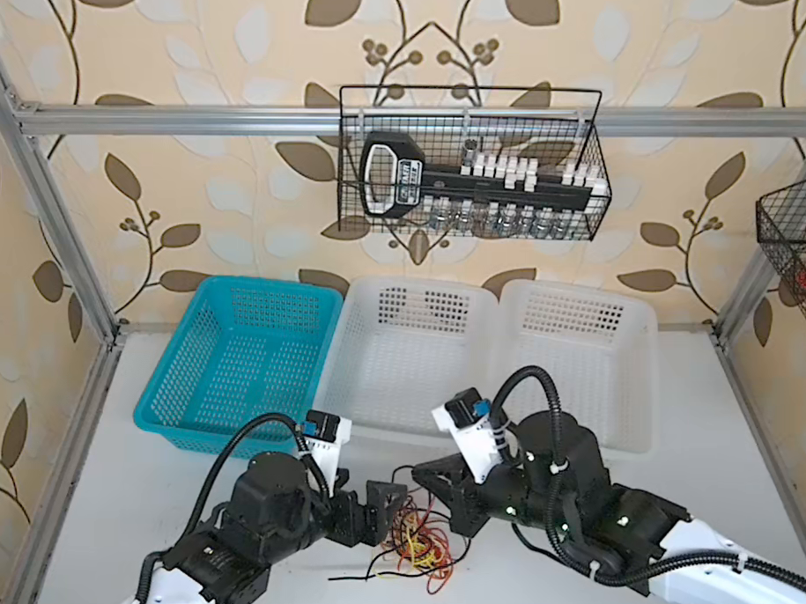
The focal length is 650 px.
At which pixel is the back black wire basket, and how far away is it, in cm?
(415, 160), 83.1 cm
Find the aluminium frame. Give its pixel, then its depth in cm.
(42, 170), 99.8 cm
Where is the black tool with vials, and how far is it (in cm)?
(496, 192), 83.8 cm
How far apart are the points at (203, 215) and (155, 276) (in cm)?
18.0
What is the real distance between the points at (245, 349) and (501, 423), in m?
0.667
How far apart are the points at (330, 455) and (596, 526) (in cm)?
28.4
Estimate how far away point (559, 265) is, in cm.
115.0
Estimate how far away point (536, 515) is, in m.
0.606
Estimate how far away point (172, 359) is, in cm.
105.7
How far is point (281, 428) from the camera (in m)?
0.715
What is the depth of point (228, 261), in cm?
114.4
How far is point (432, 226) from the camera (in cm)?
91.0
